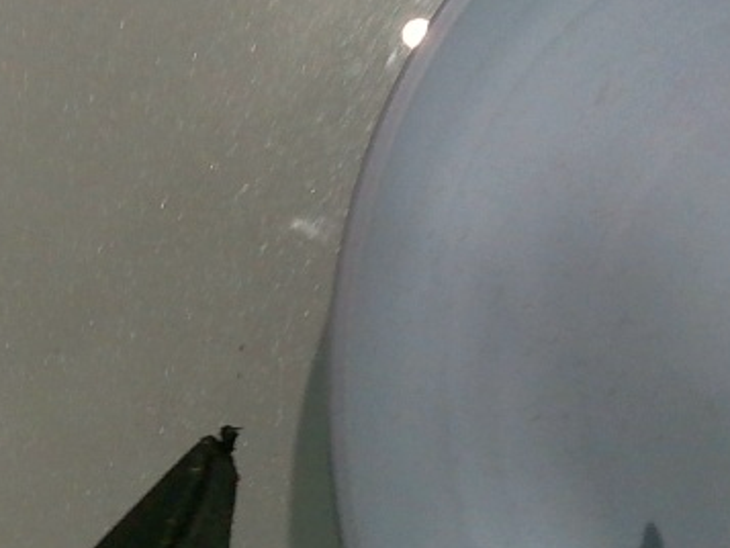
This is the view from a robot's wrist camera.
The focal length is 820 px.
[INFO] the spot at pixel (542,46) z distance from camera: 13.1 centimetres
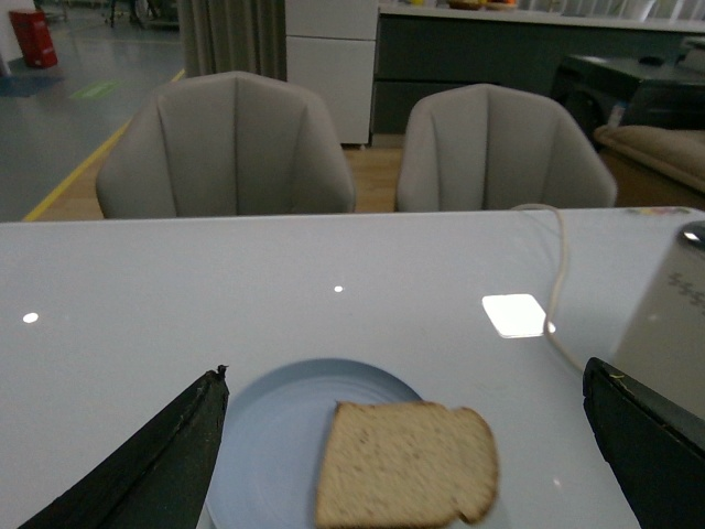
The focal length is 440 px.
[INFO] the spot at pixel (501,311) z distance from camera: 55.4 centimetres
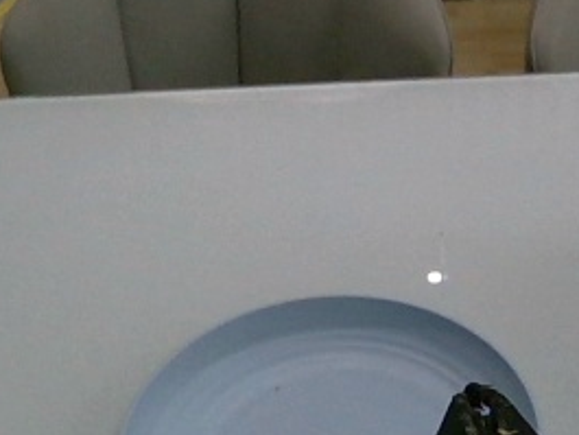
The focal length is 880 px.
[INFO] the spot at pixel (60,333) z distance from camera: 53.3 centimetres
